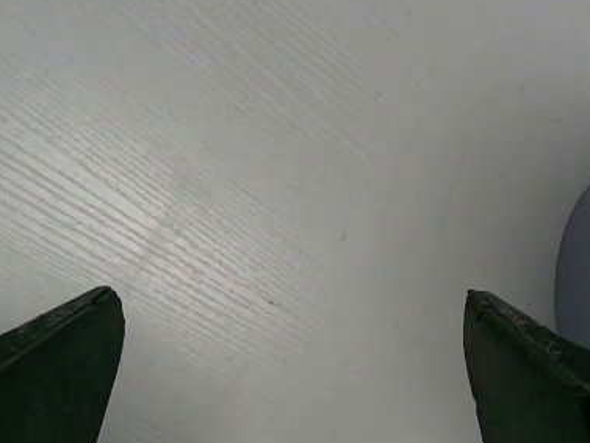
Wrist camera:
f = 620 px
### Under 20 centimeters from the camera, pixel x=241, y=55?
No

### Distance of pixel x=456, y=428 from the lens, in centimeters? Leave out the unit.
33.4

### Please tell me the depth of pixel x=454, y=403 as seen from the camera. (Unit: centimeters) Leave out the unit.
33.5

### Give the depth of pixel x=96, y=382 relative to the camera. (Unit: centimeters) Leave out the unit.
13.2

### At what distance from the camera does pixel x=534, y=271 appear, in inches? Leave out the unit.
14.7

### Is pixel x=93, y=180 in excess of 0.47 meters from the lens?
No

